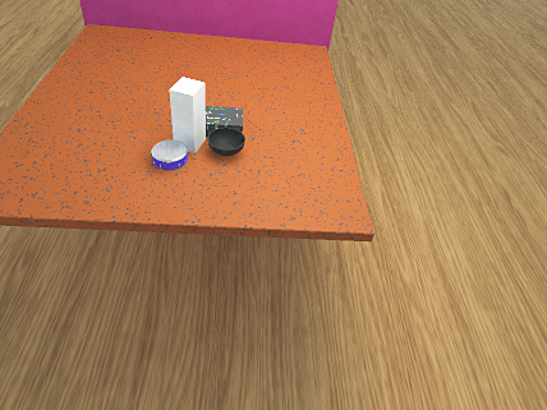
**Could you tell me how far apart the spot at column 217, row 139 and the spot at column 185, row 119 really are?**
about 12.3 cm

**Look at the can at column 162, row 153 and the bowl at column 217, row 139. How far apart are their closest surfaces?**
about 5.5 cm

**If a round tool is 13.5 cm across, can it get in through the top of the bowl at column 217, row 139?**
no

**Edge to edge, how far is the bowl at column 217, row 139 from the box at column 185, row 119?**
about 1.9 cm

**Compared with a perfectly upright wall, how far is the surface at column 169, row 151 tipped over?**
about 90°

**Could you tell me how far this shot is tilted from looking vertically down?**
about 44°

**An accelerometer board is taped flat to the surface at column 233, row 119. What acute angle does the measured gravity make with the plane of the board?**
about 88°

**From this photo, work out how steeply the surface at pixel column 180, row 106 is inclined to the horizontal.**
about 90°

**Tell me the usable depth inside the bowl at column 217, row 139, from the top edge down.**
about 3.7 cm

